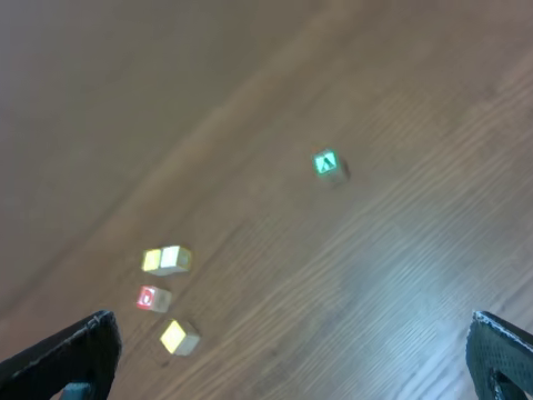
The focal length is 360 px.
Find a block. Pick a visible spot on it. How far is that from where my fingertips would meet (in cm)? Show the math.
Where the fingertips would meet: at (290, 330), depth ≈ 9.5 cm
Block: at (179, 338), depth ≈ 44.4 cm
Ahead = object depth - fingertip depth = 44.4 - 9.5 = 34.9 cm
Right of the fingertips ≈ -13.8 cm
Down from the fingertips ≈ 13.8 cm
Distance = √(ahead² + right² + down²) = √(34.9² + (-13.8)² + 13.8²) = 40.0 cm
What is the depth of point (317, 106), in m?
0.54
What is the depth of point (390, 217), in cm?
41.0
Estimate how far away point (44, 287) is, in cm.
69.1
